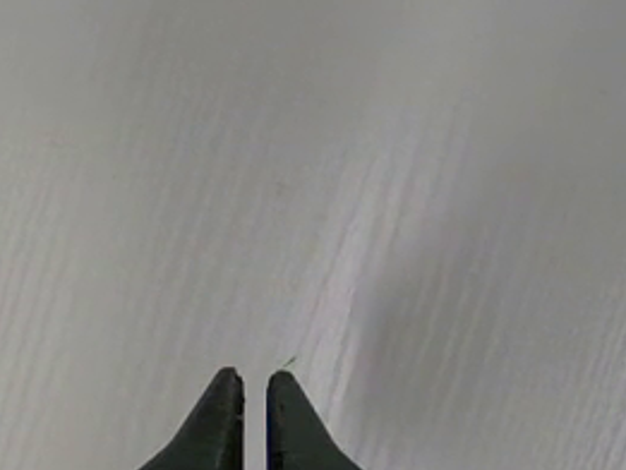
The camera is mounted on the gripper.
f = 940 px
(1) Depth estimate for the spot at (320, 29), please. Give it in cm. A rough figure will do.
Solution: 24
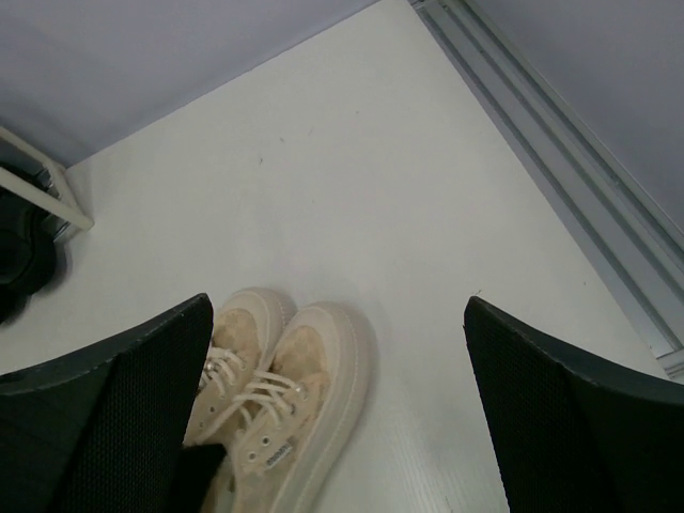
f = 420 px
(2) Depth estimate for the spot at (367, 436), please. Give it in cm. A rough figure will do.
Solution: 39
